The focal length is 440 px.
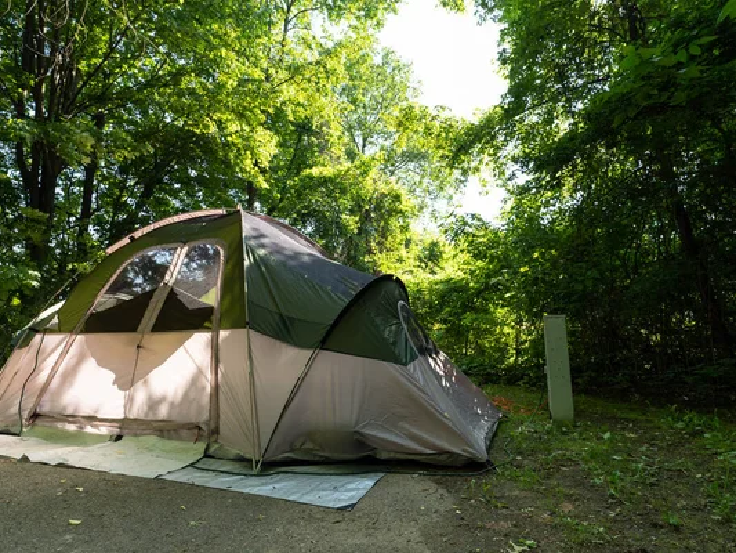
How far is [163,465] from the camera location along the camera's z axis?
11.0 ft

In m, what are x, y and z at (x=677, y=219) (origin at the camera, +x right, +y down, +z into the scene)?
(3.81, -0.70, 5.25)

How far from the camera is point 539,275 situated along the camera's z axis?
21.0 feet

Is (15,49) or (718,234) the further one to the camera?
(15,49)

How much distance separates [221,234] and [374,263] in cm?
1138

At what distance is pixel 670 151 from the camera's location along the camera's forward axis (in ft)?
16.1

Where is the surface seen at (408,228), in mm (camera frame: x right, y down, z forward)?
(1575, -1857, 16975)

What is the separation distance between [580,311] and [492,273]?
176cm

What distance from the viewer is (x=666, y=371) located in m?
5.62

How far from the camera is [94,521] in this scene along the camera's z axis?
8.36ft

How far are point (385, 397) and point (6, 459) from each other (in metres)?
3.04

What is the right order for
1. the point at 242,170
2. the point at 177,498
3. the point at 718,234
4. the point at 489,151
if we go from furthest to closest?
1. the point at 242,170
2. the point at 489,151
3. the point at 718,234
4. the point at 177,498

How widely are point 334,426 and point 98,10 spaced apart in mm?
8088

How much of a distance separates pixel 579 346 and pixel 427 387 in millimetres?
3874

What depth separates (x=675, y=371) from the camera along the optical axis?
5.41m

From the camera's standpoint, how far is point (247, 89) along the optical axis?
353 inches

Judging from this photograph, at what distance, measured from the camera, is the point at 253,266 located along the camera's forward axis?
12.6 ft

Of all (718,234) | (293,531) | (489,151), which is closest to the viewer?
(293,531)

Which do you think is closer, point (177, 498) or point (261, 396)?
point (177, 498)

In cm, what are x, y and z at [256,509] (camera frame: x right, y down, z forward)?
(-68, 142, 268)

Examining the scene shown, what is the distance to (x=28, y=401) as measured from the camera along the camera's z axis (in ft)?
13.7

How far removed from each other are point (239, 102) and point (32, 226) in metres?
4.16

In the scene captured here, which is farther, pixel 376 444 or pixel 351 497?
pixel 376 444
